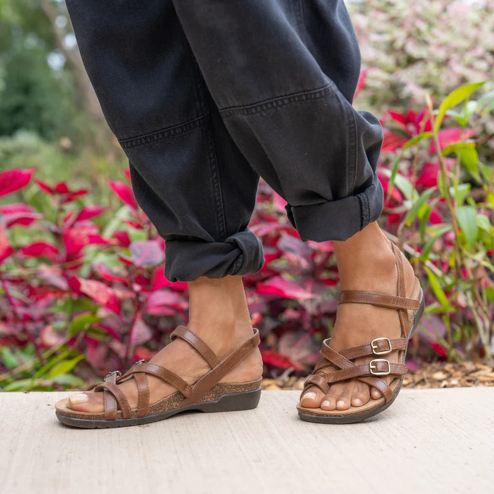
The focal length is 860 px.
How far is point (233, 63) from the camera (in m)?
0.939
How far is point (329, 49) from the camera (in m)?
1.001
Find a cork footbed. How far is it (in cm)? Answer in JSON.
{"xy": [164, 402], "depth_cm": 105.8}
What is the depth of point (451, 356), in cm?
144.8
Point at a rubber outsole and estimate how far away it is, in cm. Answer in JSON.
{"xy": [200, 407], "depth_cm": 108.9}
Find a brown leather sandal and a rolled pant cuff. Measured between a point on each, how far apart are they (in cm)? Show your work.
Brown leather sandal: at (175, 401), depth ≈ 106.6 cm
Rolled pant cuff: at (213, 256), depth ≈ 105.6 cm
Gap in the image plane ≈ 18.5 cm
Depth gap = 106.6 − 105.6 = 1.0 cm
Total distance = √(gap in the image plane² + depth gap²) = √(18.5² + 1.0²) = 18.5 cm
